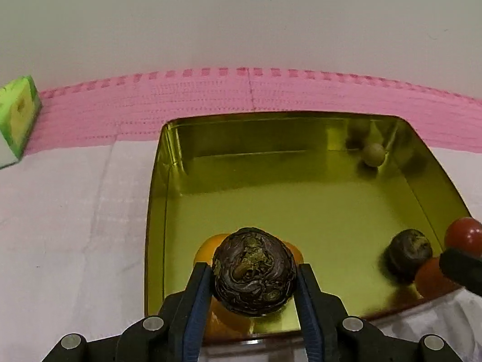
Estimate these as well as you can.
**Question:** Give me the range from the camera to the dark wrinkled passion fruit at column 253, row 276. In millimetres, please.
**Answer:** approx. 106 millimetres

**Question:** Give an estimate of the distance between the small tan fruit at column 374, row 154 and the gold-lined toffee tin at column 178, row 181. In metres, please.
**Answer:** approx. 0.189 metres

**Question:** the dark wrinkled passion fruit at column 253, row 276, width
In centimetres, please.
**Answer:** approx. 3.5 centimetres

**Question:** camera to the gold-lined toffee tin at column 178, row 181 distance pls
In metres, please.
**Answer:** approx. 0.244 metres

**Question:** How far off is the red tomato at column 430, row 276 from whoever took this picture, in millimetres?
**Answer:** approx. 155 millimetres

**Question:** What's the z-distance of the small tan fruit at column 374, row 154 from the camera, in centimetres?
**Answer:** approx. 25.4 centimetres

